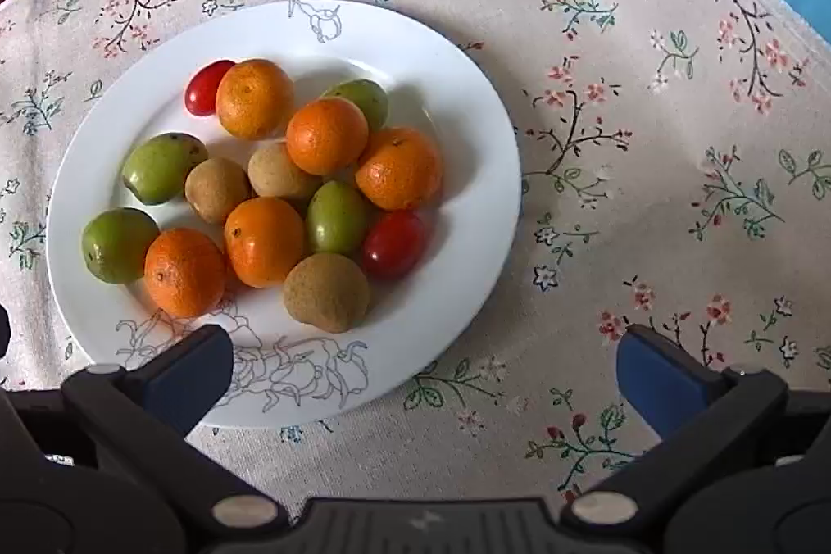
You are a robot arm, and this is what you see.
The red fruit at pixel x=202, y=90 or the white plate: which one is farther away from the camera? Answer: The red fruit
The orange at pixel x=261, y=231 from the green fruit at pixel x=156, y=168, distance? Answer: About 6.0 centimetres
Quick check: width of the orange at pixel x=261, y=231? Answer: About 2.9 centimetres
